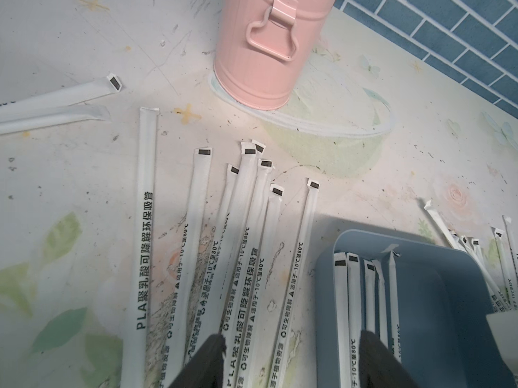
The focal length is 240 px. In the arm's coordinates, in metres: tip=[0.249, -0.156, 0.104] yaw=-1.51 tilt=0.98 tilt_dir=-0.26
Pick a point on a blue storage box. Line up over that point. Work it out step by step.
Blue storage box: at (452, 362)
Going straight down, the gripper lands at: (235, 330)
Error right in the picture ≈ 0.224 m
Error up in the picture ≈ -0.031 m
Picture right, in the arm's axes = (cos(yaw), sin(yaw)) = (cos(-1.51), sin(-1.51)) = (0.061, -0.998)
Picture up, in the arm's axes = (-sin(yaw), cos(yaw)) = (0.998, 0.061)
Move = error right × picture right + error up × picture up = 0.224 × (0.061, -0.998) + (-0.031) × (0.998, 0.061) = (-0.017, -0.225) m
New position = tip + move = (0.249, -0.156) + (-0.017, -0.225) = (0.232, -0.381) m
Distance to move = √((-0.017)² + (-0.225)²) = 0.226 m
Lined up before moving (within 0.02 m)? 0.226 ≥ 0.02, so no
